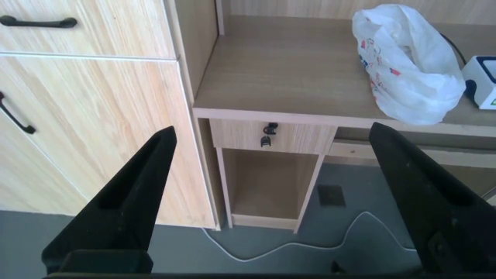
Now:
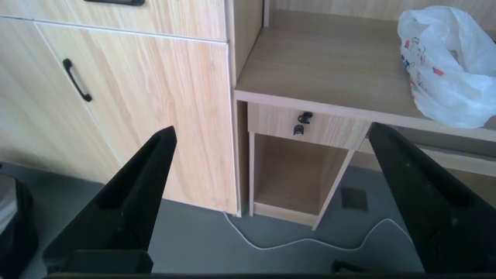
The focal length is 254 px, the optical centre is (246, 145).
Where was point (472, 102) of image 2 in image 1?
[430, 100]
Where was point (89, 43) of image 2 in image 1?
[20, 71]
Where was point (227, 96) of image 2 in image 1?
[186, 114]
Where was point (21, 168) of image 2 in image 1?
out of view
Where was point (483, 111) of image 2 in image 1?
[440, 107]
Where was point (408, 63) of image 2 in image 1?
[366, 64]
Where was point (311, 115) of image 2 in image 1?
[276, 125]
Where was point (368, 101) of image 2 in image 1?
[332, 106]
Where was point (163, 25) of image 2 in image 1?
[104, 47]
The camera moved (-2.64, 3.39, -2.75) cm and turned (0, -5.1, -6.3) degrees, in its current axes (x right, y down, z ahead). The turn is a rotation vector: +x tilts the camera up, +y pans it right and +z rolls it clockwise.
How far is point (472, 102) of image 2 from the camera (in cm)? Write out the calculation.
In image 1: (430, 100)
Lens distortion: small
Corrected for the turn = (430, 100) rotated by (0, 5.1, 6.3) degrees = (471, 120)
Parallax in y = 120 − 102 = 18 px
Pixels from centre = 120 − 145 = -25 px
Depth = (focal length × move down − pixels from centre × move ahead) ÷ parallax = (254 × 3.39 − (-25) × (-2.75)) ÷ 18 = (861.06 − 68.75) ÷ 18 = 792.31 ÷ 18 = 44.0 cm
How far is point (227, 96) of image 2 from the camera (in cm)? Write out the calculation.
In image 1: (186, 114)
Lens distortion: small
Corrected for the turn = (186, 114) rotated by (0, 5.1, 6.3) degrees = (213, 109)
Parallax in x = 213 − 227 = -14 px
Pixels from centre = 213 − 246 = -33 px
Depth = (focal length × move right − pixels from centre × move ahead) ÷ parallax = (254 × (-2.64) − (-33) × (-2.75)) ÷ (-14) = (-670.56 − 90.75) ÷ (-14) = -761.31 ÷ (-14) = 54.4 cm
